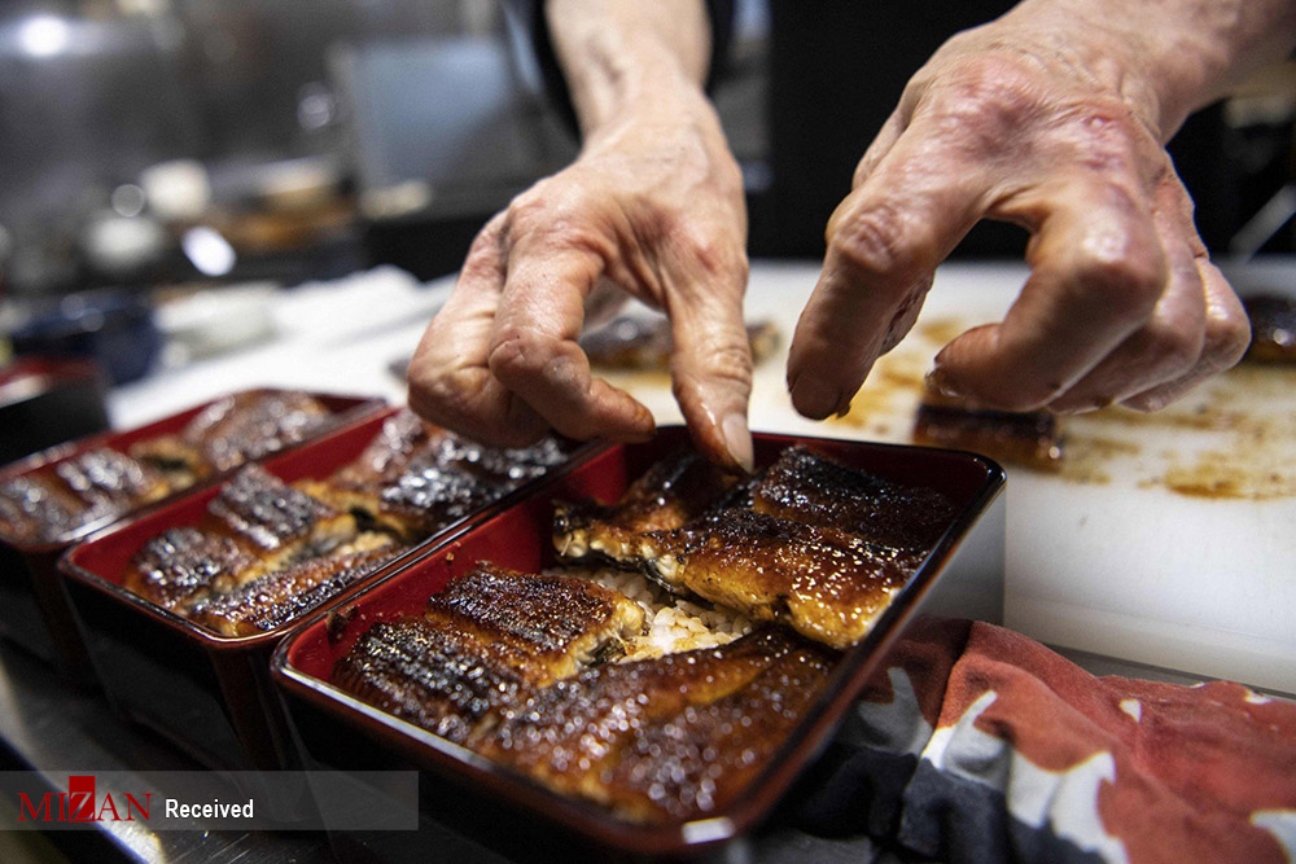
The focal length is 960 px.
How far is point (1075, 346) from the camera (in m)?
0.205
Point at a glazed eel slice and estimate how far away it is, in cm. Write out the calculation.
Pixel: (662, 724)
Edges: (473, 748), (828, 672)
Span in pixels = sqrt((828 - 473)**2 + (748 - 672)**2) = 363 px
Actual span ~ 7.9 cm
Depth = focal length * actual span / span in pixels = 960 * 7.9 / 363 = 20.9 cm
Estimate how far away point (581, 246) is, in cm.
32.1
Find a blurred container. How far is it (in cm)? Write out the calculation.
Pixel: (95, 333)
Edges: (18, 327), (161, 338)
Span in pixels = sqrt((161 - 18)**2 + (338 - 327)**2) = 143 px
Actual span ~ 9.8 cm
Depth = focal length * actual span / span in pixels = 960 * 9.8 / 143 = 65.8 cm
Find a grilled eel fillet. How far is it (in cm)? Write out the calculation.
Pixel: (769, 540)
Edges: (555, 525), (928, 548)
Span in pixels = sqrt((928 - 555)**2 + (548 - 525)**2) = 374 px
Actual span ~ 10.5 cm
Depth = focal length * actual span / span in pixels = 960 * 10.5 / 374 = 27.0 cm
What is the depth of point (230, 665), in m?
0.247
